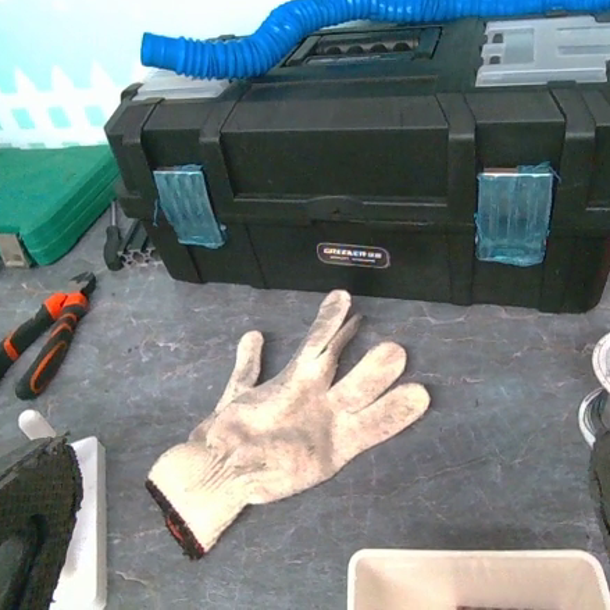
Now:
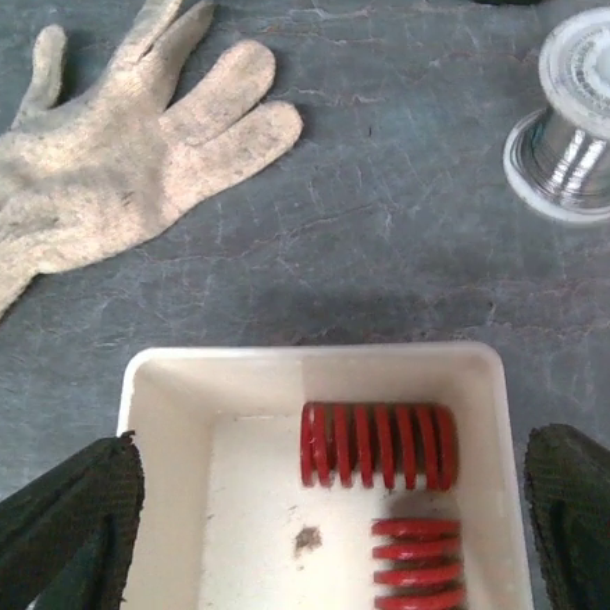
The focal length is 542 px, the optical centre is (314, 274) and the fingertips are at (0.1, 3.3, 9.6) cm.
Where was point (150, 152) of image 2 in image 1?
[323, 417]
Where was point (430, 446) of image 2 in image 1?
out of view
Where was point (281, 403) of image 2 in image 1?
[441, 607]
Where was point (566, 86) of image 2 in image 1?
out of view
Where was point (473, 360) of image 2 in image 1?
[580, 565]
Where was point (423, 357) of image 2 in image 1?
[545, 562]
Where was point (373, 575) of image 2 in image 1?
out of view
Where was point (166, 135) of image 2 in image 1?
[331, 405]
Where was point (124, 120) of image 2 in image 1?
[306, 395]
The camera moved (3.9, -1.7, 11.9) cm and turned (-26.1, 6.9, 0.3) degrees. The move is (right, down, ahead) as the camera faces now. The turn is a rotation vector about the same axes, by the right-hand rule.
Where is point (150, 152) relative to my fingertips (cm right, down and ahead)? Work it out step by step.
Match in image 1: (323, 417)
Lens distortion: small
Corrected for the turn = (323, 417) rotated by (26.1, -6.9, -0.3) degrees = (257, 165)
Shift in x = 257 − 150 = 107 px
Pixels from centre = 257 − 314 = -57 px
Depth = (focal length × move right − pixels from centre × move ahead) / shift = (542 × 3.9 − (-57) × 11.9) / 107 = (2113.8 − (-678.3)) / 107 = 2792.1 / 107 = 26.1 cm
Right of the camera = (x − centre x) × depth / focal length = (150 − 314) × 26.1 / 542 = -7.9 cm
Down from the camera = (y − centre y) × depth / focal length = (152 − 274) × 26.1 / 542 = -5.9 cm
From the fingertips = (right, down, depth) − fingertips = (-7.9, -5.9, 26.1) − (0.1, 3.3, 9.6) = (-8.0, -9.2, 16.5) cm
If I closed now, would that point be between the fingertips? no
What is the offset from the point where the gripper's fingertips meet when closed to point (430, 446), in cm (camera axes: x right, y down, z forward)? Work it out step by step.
Match in image 1: out of view, so can't triangulate
Estimated depth ≈ 17.8 cm
Right of the camera = (x − centre x) × depth / focal length = (430 − 314) × 17.8 / 542 = 3.8 cm
Down from the camera = (y − centre y) × depth / focal length = (446 − 274) × 17.8 / 542 = 5.6 cm
From the fingertips = (right, down, depth) − fingertips = (3.8, 5.6, 17.8) − (0.1, 3.3, 9.6) = (3.7, 2.3, 8.2) cm
If I closed now, would that point be between the fingertips? no
